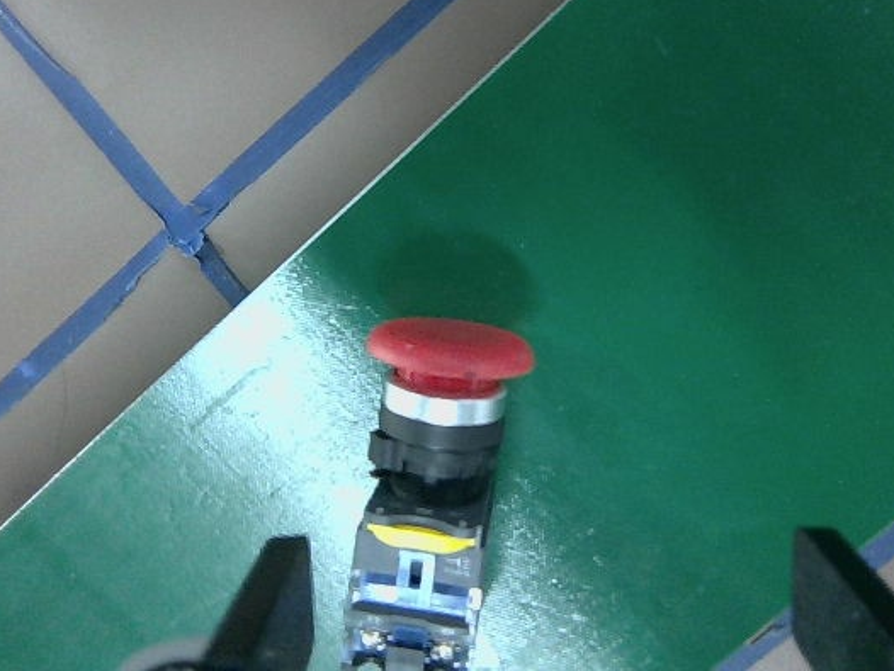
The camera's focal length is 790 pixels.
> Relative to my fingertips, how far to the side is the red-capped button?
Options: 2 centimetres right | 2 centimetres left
2 centimetres left
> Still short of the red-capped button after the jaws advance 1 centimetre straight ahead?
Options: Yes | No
Yes
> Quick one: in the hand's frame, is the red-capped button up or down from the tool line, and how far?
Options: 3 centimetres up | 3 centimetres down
3 centimetres up
